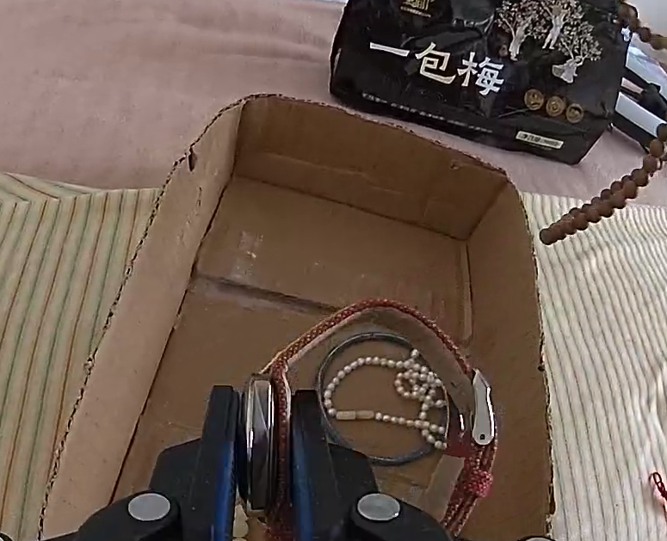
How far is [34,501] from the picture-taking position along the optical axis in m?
0.183

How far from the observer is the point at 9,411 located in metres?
0.200

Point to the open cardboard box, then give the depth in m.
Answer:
[138, 279], 0.198 m

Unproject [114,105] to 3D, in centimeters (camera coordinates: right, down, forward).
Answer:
(-15.1, -11.8, 33.8)

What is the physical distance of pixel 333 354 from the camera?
260 mm

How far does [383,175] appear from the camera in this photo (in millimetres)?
307

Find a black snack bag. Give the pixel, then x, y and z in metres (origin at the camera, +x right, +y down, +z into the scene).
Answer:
(482, 72), at (0.119, -0.151, 0.380)

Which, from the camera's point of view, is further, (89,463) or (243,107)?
(243,107)

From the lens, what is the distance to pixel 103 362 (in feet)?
0.569

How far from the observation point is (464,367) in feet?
0.423

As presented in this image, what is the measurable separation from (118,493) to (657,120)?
1.900 feet

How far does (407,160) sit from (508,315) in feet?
0.341

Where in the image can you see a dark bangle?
(353, 340)

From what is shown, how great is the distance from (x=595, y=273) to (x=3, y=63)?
1.573 feet

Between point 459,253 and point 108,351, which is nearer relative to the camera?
point 108,351

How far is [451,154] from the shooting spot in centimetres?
28.9

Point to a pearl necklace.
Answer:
[396, 399]

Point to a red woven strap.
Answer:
(473, 416)

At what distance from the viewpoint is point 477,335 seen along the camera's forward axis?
0.923 feet

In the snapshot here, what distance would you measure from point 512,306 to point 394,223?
97mm

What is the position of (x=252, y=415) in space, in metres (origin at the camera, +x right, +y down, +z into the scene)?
(-0.016, 0.030, 0.105)

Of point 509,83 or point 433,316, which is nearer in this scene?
point 433,316
